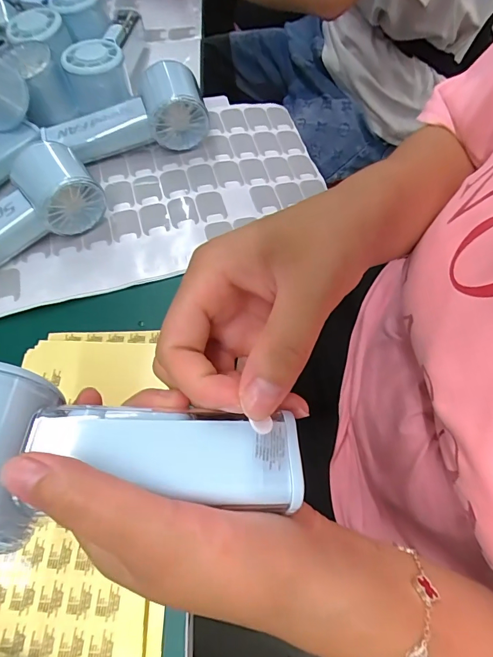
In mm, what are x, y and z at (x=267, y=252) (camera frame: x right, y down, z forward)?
(9, -31, 161)

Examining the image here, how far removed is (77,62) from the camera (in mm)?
366

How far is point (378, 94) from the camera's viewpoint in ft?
2.077

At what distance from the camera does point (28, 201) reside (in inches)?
12.34

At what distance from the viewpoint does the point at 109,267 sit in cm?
33.4

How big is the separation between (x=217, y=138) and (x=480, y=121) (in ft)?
0.787

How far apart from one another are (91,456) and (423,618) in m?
0.140

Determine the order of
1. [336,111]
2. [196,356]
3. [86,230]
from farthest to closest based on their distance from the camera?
[336,111] → [86,230] → [196,356]

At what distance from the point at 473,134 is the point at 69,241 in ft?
1.053

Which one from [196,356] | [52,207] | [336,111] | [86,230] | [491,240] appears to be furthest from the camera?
[336,111]

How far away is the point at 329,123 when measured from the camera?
65.1 cm

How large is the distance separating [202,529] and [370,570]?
0.231ft

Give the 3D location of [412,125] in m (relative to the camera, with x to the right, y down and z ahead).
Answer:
(0.280, -0.341, 0.666)

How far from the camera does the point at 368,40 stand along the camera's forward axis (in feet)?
2.176

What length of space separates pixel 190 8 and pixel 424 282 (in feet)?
1.653

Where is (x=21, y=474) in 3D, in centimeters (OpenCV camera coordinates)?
(-7.2, 4.7, 12.6)

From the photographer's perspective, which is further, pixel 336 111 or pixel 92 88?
pixel 336 111

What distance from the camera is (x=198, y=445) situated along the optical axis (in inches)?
6.02

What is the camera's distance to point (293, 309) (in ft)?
0.483

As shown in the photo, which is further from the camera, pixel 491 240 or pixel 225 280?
pixel 491 240

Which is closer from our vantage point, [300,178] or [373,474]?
[373,474]

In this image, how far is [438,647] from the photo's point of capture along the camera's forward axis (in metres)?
0.147

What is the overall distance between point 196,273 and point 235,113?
1.076ft
